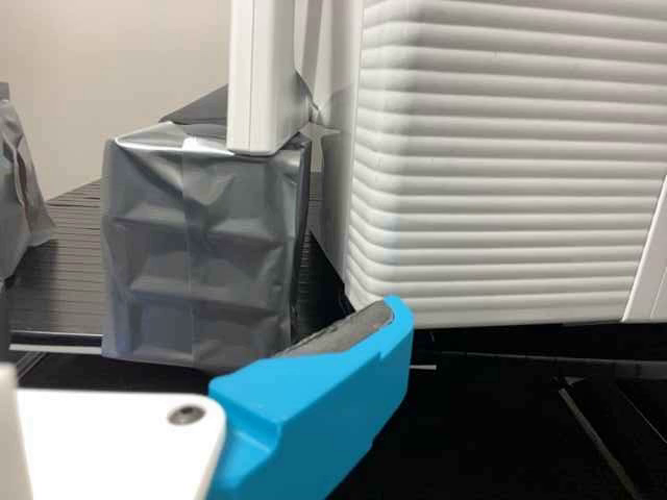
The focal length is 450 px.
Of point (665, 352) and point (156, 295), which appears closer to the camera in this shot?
point (156, 295)

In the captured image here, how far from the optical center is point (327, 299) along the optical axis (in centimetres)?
29.9

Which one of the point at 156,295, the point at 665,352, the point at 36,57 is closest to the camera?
the point at 156,295

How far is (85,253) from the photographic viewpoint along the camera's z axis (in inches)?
14.64

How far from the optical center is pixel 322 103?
27.6 cm

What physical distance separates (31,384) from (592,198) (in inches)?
11.50

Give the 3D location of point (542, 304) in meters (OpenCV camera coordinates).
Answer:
(0.092, 0.024, 0.201)

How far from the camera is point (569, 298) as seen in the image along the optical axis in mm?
201

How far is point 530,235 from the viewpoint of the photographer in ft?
0.622

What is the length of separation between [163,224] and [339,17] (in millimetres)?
133

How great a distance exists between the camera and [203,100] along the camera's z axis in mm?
250

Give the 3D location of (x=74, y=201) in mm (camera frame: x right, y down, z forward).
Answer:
(-287, -55, 511)

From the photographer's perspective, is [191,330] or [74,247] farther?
[74,247]

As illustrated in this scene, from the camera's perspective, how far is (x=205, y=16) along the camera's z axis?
0.748m

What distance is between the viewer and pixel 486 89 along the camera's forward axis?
0.169 m

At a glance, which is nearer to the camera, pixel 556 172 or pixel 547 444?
pixel 556 172

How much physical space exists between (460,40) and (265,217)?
0.338 ft

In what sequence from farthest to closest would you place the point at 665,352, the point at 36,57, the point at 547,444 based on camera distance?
1. the point at 36,57
2. the point at 547,444
3. the point at 665,352

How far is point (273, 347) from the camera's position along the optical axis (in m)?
0.226

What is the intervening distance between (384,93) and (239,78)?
0.057 metres

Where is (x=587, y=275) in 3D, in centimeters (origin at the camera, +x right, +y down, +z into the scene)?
(10.9, 1.1, 19.7)

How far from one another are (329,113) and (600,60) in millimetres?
134

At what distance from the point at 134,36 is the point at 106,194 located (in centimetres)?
69.9
